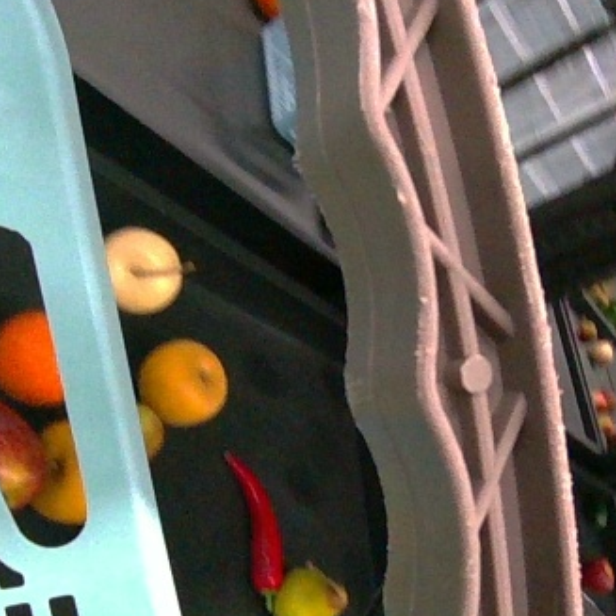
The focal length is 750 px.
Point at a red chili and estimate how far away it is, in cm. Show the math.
Location: (266, 567)
Opposite edges: (246, 466), (273, 591)
Span in pixels = √((273 − 246)² + (591 − 466)²) = 128 px
Actual span ≈ 13.3 cm
Distance = focal length × actual span / span in pixels = 750 × 13.3 / 128 = 77.9 cm
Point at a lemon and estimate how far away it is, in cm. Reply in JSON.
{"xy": [309, 599], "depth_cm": 76.7}
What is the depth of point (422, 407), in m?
0.06
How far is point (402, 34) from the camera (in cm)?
6.6
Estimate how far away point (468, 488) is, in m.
0.06
